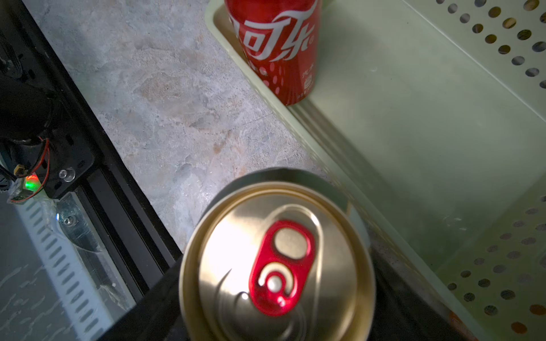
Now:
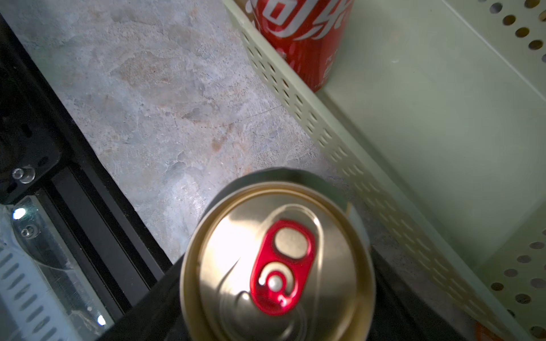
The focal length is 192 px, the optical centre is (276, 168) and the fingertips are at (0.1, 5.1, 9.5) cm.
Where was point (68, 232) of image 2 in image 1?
[99, 221]
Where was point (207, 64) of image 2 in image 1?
[210, 81]
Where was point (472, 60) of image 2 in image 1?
[447, 65]
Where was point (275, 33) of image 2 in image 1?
[255, 56]
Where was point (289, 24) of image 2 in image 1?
[263, 50]
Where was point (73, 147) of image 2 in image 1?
[103, 152]
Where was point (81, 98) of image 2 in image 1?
[110, 112]
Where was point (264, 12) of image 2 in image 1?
[244, 42]
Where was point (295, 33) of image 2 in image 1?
[269, 56]
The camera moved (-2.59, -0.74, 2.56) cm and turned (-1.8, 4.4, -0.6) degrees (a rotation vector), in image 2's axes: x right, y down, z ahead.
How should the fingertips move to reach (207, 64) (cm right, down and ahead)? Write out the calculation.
Match in image 1: (210, 81)
Lens distortion: small
Without the rotation = (210, 81) rotated by (1.8, -4.4, 0.6) degrees = (193, 70)
Disparity in x = 193 - 207 = -14 px
Pixels from centre = 193 - 276 = -83 px
Depth = (focal length × move right - pixels from centre × move ahead) / disparity = (192 × (-2.59) - (-83) × 2.56) / (-14) = (-497.28 - (-212.48)) / (-14) = -284.8 / (-14) = 20.3 cm
Right of the camera ≈ -7.4 cm
Down from the camera ≈ -10.2 cm
Offset = (right, down, depth) - fingertips = (-7.4, -10.2, 20.3) - (0.1, 5.1, 9.5) = (-7.5, -15.3, 10.8) cm
Between the fingers? no
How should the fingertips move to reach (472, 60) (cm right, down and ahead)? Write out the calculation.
Match in image 1: (447, 65)
Lens distortion: small
Without the rotation = (447, 65) rotated by (1.8, -4.4, 0.6) degrees = (426, 65)
Disparity in x = 426 - 472 = -46 px
Pixels from centre = 426 - 276 = 150 px
Depth = (focal length × move right - pixels from centre × move ahead) / disparity = (192 × (-2.59) - 150 × 2.56) / (-46) = (-497.28 - 384) / (-46) = -881.28 / (-46) = 19.2 cm
Right of the camera ≈ 19.7 cm
Down from the camera ≈ -10.1 cm
Offset = (right, down, depth) - fingertips = (19.7, -10.1, 19.2) - (0.1, 5.1, 9.5) = (19.6, -15.2, 9.7) cm
Between the fingers? no
